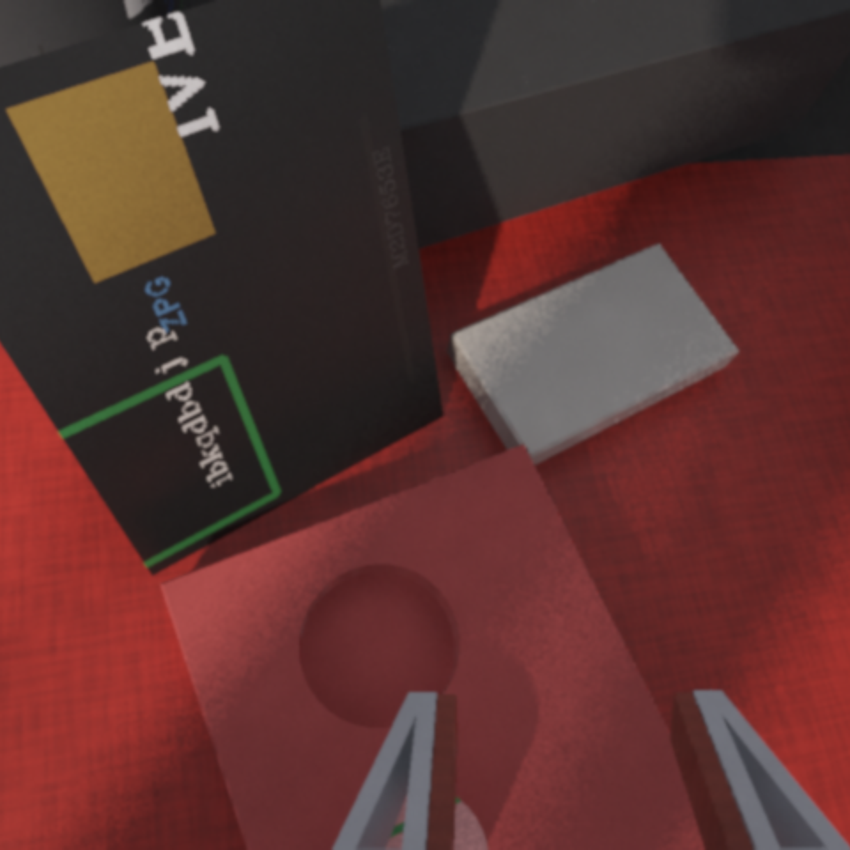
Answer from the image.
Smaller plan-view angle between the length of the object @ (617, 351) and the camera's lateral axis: 29°
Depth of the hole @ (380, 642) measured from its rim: 0.7cm
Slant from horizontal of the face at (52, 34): 90°
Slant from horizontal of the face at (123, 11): 90°
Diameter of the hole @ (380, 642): 3.2cm
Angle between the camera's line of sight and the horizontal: 66°
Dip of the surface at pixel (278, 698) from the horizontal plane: 0°
